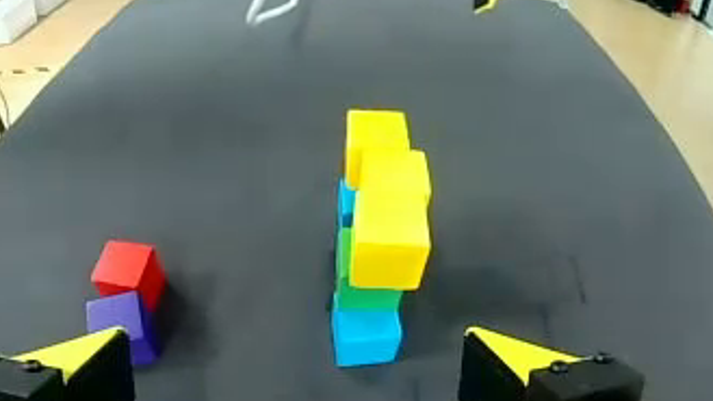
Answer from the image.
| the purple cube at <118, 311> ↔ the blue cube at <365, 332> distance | 0.13 meters |
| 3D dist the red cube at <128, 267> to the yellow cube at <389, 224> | 0.15 meters |
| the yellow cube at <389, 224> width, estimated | 0.03 meters |
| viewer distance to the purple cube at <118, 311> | 0.21 meters |
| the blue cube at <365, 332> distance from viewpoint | 0.21 meters |
